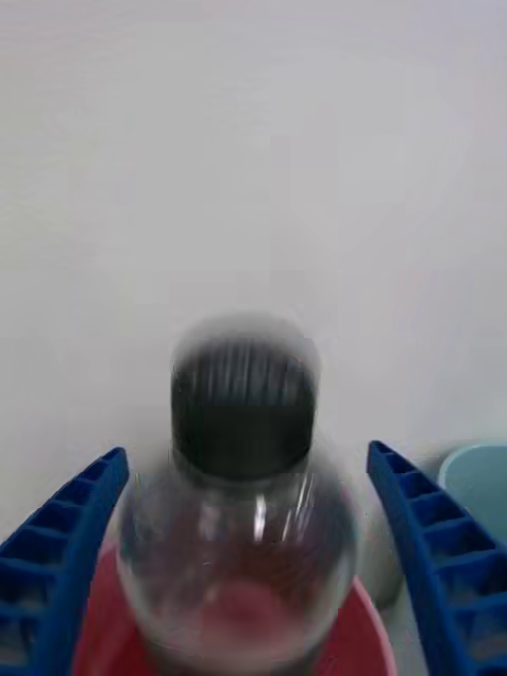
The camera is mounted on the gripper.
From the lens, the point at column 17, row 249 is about 16.8 centimeters away.
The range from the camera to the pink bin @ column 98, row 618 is 23.6 centimeters.
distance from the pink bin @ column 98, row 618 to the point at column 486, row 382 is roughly 31.4 centimeters
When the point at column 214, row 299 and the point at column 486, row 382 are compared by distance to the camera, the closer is the point at column 214, row 299.
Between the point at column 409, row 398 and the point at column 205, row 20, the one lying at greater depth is the point at column 409, row 398.
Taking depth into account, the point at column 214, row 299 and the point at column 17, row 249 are 8.8 centimeters apart.
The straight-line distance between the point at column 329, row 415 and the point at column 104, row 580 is 16.5 centimeters.
